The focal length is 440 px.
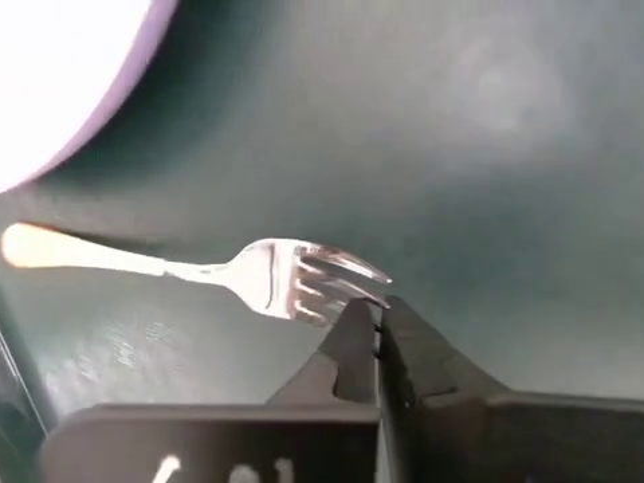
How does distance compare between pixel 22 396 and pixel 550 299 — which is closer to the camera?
pixel 550 299

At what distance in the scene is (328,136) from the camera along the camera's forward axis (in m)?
0.15

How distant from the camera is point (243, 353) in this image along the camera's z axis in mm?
171

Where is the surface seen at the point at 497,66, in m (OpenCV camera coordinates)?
(0.054, -0.054, 0.135)

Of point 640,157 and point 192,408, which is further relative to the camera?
point 640,157

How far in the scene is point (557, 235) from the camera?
0.441ft

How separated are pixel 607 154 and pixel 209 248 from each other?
0.14 m

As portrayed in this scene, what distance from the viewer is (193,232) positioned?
0.17m

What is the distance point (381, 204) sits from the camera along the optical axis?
15.0 centimetres

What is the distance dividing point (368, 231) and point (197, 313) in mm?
78

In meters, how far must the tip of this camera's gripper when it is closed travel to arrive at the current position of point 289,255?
0.04

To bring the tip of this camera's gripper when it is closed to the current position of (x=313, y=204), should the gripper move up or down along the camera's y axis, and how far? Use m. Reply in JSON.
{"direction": "up", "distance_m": 0.032}

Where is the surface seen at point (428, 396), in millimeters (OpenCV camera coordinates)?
(15, 22, 62)

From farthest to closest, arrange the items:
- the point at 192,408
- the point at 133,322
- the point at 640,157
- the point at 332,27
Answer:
1. the point at 133,322
2. the point at 332,27
3. the point at 640,157
4. the point at 192,408

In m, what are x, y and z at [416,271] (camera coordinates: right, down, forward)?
(0.032, 0.010, 0.148)

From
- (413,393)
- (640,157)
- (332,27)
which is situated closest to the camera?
(413,393)

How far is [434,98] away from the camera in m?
0.14

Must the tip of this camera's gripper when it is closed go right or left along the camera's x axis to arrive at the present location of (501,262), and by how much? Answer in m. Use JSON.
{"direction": "right", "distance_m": 0.048}

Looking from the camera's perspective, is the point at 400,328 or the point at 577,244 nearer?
the point at 400,328

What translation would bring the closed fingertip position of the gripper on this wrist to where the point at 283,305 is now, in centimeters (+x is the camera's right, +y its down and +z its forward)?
(-2.3, 0.2, 3.4)

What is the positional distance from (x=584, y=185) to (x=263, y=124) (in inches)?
4.25

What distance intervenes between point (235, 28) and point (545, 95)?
109 millimetres

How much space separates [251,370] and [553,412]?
0.15m

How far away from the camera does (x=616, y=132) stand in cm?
12.7

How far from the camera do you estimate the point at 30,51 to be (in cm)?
17.7

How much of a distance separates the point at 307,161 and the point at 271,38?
46mm

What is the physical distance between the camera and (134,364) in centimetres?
18.8
